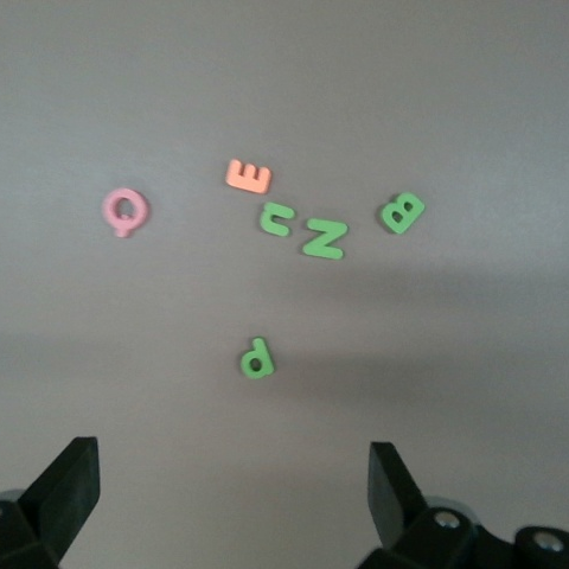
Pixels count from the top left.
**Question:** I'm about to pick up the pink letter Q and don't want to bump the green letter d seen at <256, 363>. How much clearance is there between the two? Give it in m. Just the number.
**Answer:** 0.13

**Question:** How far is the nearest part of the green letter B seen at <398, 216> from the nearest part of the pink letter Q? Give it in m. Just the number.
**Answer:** 0.19

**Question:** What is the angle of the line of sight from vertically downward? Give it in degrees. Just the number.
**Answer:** 7

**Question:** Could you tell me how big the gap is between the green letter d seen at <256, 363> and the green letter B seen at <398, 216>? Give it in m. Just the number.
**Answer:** 0.14

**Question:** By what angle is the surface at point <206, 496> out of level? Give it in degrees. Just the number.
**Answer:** 0

